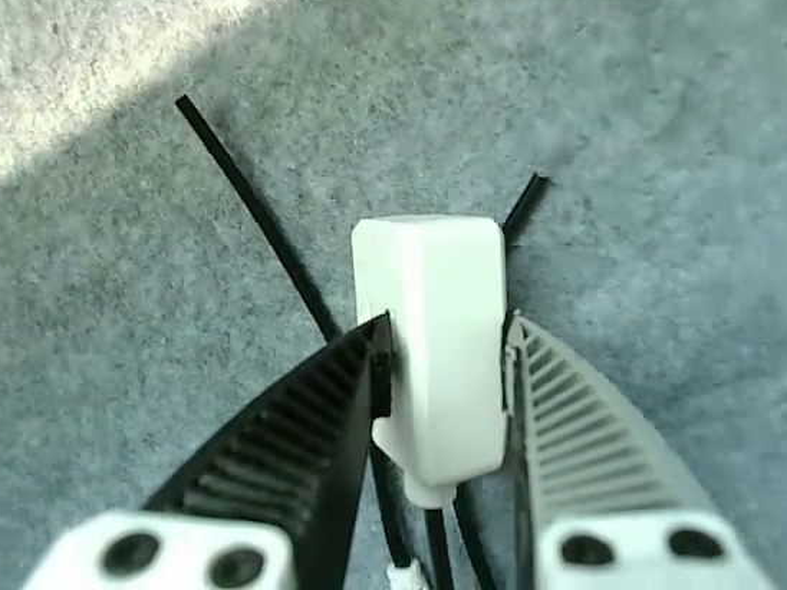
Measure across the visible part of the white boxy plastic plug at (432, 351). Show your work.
True size ≈ 5.2 cm
Endpoints: (426, 216), (439, 487)
Size in pixels = √((439 − 426)² + (487 − 216)²) = 271 px
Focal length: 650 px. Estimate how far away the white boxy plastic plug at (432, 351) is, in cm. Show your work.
Distance = focal length × true size / size in pixels = 650 × 5.2 / 271 = 12.5 cm
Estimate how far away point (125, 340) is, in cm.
18.4
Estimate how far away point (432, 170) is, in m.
0.142
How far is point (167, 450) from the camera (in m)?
0.193
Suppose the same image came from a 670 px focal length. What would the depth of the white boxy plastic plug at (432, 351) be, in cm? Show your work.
Distance = focal length × true size / size in pixels = 670 × 5.2 / 271 = 12.9 cm
